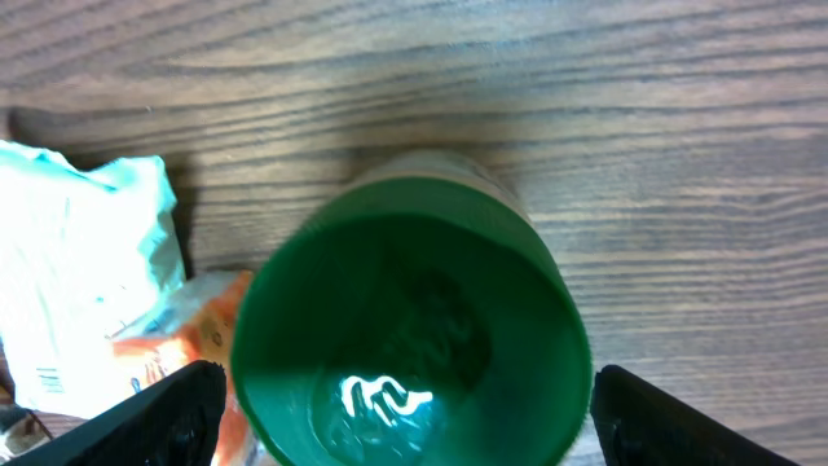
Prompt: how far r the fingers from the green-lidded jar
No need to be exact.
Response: Straight-line range from the fingertips to the green-lidded jar: 3 centimetres.

